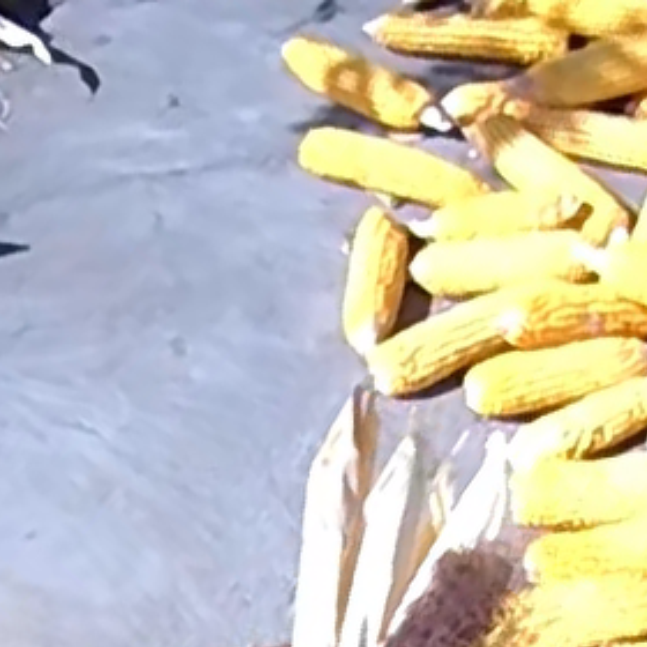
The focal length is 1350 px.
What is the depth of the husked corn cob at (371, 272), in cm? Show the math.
Edges: (384, 208), (364, 359)
Real span: about 13.7 cm
Span in the image = sqrt((384 - 364)^2 + (359 - 208)^2) = 152 px
Depth = focal length * real span / span in the image = 1350 * 13.7 / 152 = 121.7 cm
